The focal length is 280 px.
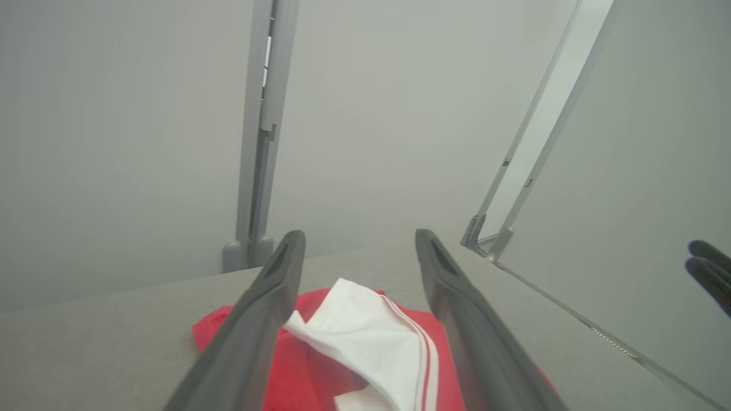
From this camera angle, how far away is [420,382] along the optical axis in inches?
8.27

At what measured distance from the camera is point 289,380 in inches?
8.27

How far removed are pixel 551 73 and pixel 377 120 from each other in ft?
2.64

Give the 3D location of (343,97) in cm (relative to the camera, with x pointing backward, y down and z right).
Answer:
(-60.2, -25.8, -4.9)

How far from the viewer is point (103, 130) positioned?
385 mm

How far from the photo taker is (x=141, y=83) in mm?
389

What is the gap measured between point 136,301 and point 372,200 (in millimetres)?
603

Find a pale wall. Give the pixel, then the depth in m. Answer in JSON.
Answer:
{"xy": [113, 113], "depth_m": 0.384}

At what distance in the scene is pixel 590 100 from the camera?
926mm

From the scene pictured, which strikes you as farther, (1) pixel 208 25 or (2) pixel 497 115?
(2) pixel 497 115

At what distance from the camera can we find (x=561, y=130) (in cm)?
99.9

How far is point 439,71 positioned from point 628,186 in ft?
2.30

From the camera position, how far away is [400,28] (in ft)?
1.97

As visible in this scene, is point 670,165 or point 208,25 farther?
point 670,165

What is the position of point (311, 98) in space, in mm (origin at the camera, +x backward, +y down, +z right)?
(-562, -240, -111)

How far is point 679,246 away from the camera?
0.75 meters

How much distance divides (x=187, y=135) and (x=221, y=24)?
0.592 feet

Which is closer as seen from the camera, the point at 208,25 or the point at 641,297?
the point at 208,25
